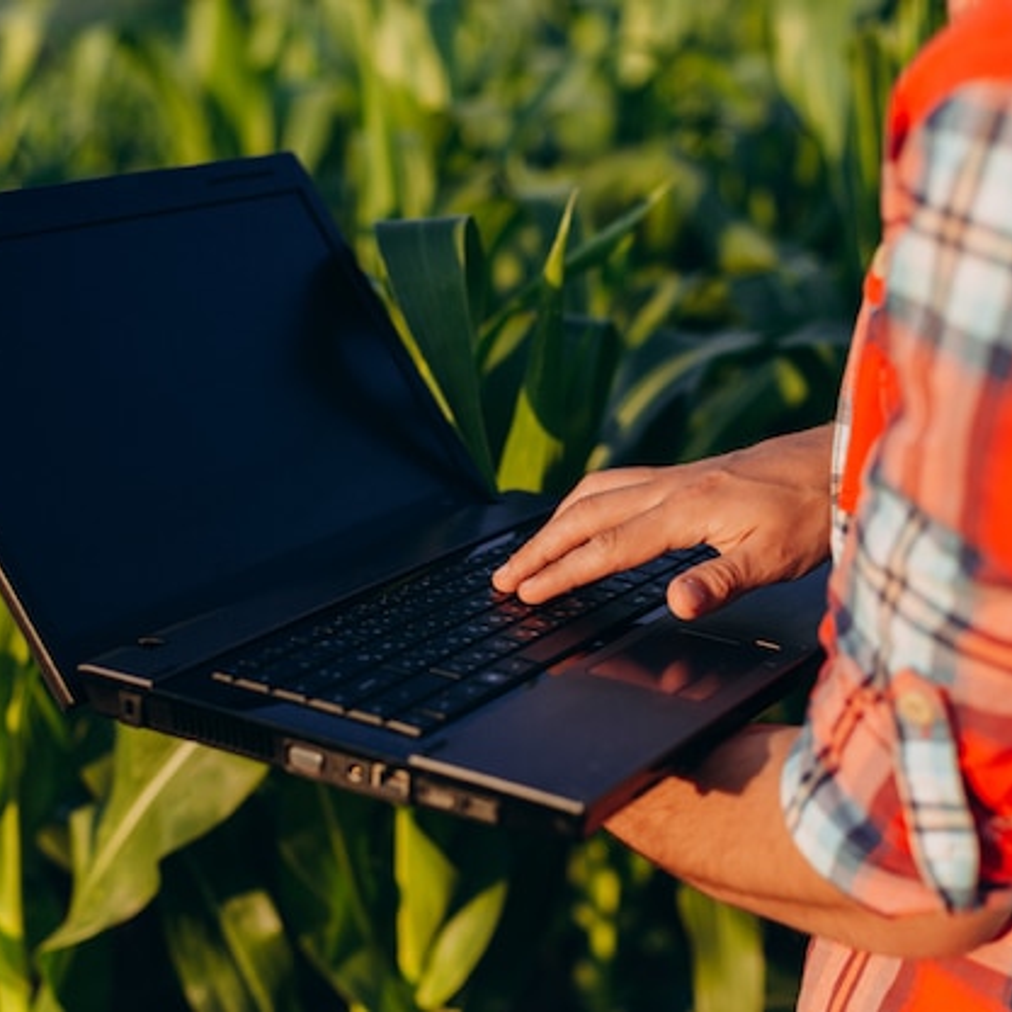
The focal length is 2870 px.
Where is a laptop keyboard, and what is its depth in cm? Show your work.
Pixel: (440, 644)
Endpoints: (222, 683), (707, 552)
Size in pixels = sqrt((707 - 222)**2 + (683 - 552)**2) = 502 px
Physical size ~ 20.3 cm
Depth = focal length * physical size / size in pixels = 2870 * 20.3 / 502 = 116.1 cm
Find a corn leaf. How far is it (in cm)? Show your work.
Pixel: (559, 387)
Endpoints: (547, 489), (573, 197)
Size in pixels = sqrt((573 - 547)**2 + (489 - 197)**2) = 293 px
Physical size ~ 15.4 cm
Depth = focal length * physical size / size in pixels = 2870 * 15.4 / 293 = 150.8 cm
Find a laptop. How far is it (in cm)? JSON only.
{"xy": [270, 503], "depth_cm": 129.8}
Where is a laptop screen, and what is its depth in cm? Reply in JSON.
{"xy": [146, 387], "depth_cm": 127.7}
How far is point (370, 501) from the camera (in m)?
1.344
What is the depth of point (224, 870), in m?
1.545
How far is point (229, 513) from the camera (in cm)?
128.0
